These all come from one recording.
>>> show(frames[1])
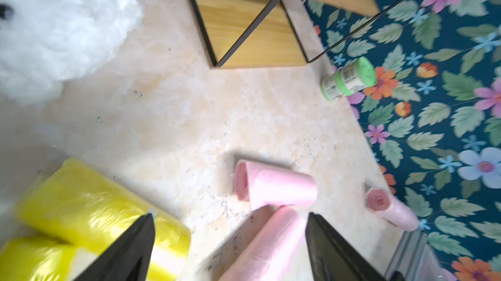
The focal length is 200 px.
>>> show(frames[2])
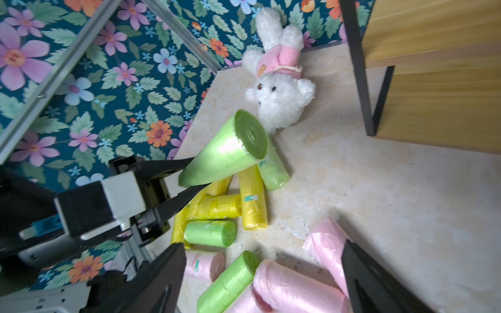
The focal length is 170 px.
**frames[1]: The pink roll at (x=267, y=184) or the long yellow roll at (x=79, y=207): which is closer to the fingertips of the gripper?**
long yellow roll

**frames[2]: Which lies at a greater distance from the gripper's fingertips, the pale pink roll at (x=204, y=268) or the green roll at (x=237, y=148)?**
pale pink roll

